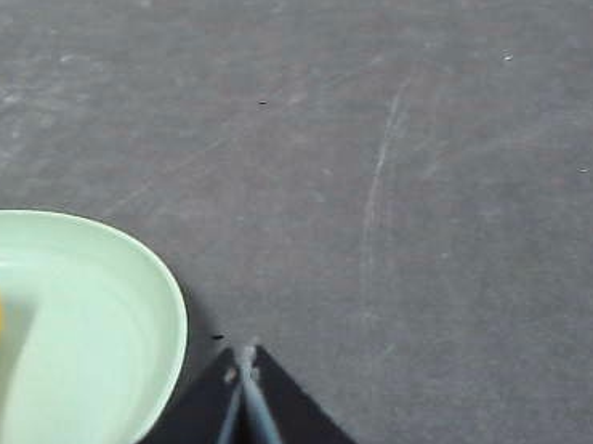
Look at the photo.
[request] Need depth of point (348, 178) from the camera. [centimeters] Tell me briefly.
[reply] The distance between the lens and point (348, 178) is 42.2 cm.
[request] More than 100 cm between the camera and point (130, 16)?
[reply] no
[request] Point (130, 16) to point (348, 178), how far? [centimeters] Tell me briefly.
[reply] The straight-line distance between point (130, 16) and point (348, 178) is 35.5 cm.
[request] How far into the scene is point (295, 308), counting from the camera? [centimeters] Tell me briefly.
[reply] The scene depth at point (295, 308) is 32.7 cm.
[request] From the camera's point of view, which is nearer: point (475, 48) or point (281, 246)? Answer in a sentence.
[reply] Out of point (475, 48) and point (281, 246), closest to the camera is point (281, 246).
